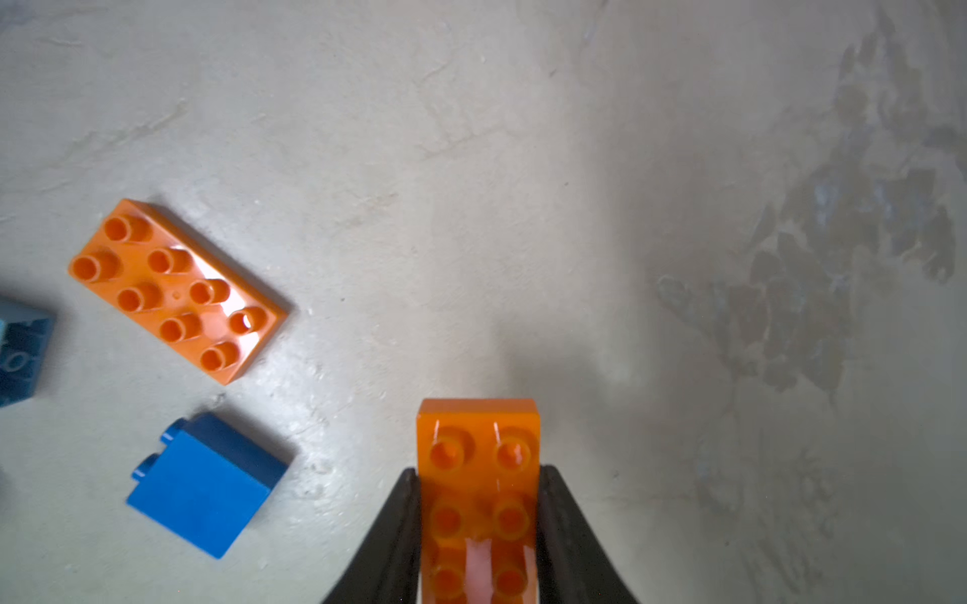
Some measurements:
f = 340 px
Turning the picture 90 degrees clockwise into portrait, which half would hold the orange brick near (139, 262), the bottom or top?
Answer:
top
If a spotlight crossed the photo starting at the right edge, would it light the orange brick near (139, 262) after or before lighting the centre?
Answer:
after
